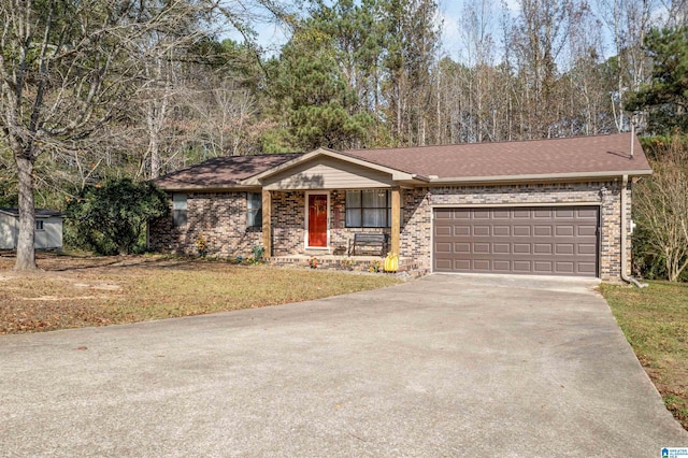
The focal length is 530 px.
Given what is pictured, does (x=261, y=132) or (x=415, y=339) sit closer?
(x=415, y=339)

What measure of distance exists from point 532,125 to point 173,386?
28.2 metres

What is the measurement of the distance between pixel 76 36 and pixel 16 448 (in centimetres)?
1247

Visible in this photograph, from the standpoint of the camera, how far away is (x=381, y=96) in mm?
31453

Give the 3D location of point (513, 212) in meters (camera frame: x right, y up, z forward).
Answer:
(4.80, 0.47, 14.91)

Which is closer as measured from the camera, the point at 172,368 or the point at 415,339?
the point at 172,368

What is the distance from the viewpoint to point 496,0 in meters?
31.5

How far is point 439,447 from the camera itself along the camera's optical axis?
338 centimetres

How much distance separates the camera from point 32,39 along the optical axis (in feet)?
42.7

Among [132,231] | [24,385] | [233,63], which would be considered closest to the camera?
[24,385]

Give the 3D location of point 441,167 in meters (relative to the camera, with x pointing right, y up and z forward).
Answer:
(3.04, 1.93, 16.45)

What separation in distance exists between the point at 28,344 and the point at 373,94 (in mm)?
27774

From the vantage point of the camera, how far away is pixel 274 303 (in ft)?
31.6

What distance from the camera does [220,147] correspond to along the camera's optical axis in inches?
1194

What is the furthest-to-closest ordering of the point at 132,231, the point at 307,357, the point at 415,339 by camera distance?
the point at 132,231
the point at 415,339
the point at 307,357

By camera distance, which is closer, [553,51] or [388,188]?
[388,188]

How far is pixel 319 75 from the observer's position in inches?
998

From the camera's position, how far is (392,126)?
3145 centimetres

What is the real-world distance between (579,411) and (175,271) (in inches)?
476

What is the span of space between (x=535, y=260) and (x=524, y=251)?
0.41 meters

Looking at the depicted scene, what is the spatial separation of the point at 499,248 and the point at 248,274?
23.3ft

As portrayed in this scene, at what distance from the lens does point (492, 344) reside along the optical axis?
643 centimetres

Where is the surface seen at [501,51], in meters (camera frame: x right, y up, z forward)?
(9.58, 10.82, 31.98)
